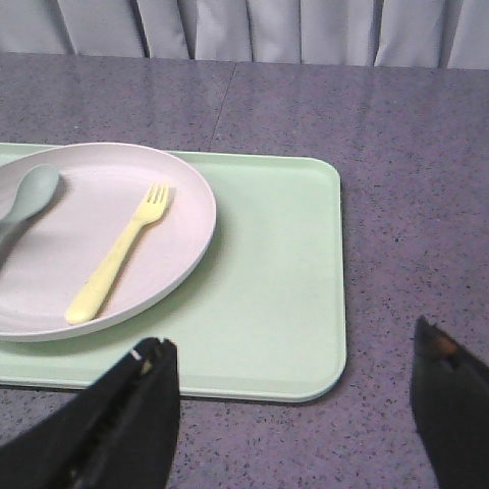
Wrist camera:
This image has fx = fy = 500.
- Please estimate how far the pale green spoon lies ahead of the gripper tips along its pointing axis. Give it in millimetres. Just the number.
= 348
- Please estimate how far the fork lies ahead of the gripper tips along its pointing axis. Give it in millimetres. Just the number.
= 227
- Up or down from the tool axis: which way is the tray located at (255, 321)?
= down
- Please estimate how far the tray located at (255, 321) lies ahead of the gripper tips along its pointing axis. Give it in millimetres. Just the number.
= 218
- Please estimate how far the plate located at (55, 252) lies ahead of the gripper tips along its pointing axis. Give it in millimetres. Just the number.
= 282
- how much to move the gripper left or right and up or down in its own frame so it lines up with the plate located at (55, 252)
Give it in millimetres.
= left by 191, down by 89
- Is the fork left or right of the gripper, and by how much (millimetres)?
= left by 147
